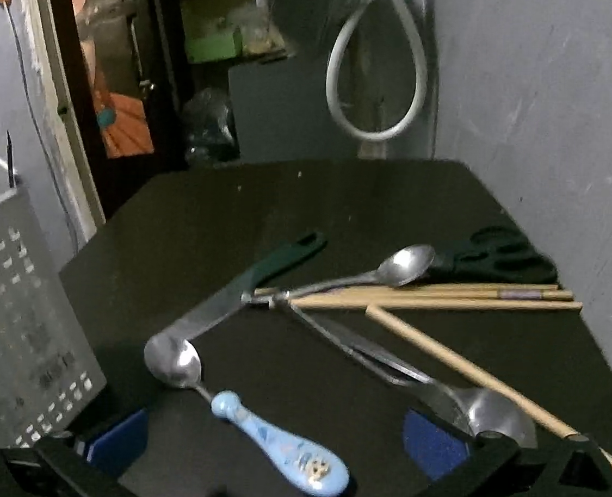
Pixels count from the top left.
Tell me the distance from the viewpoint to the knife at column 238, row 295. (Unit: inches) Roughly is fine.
I'd estimate 12 inches.
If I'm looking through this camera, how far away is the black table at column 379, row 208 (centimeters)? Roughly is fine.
It's roughly 43 centimeters from the lens.
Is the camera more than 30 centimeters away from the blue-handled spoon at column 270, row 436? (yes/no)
No.
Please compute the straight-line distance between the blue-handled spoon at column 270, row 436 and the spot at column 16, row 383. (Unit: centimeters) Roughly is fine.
14 centimeters
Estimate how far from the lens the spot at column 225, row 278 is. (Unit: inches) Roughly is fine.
About 13 inches.
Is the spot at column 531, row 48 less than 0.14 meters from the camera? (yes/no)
No.
